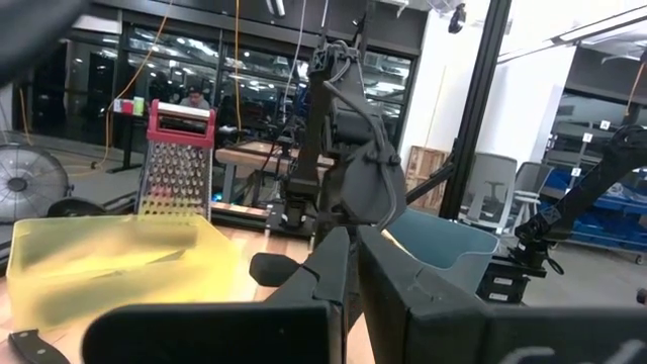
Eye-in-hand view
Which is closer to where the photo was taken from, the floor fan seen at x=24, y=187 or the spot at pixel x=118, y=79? The floor fan seen at x=24, y=187.
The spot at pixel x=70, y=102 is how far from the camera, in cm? About 451.2 centimeters.
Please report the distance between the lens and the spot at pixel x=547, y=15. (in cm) About 344.3 centimeters.
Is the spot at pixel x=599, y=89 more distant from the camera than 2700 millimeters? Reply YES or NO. YES.
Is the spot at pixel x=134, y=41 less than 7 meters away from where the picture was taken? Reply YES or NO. YES.
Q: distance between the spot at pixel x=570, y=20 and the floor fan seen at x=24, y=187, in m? About 4.916 meters.
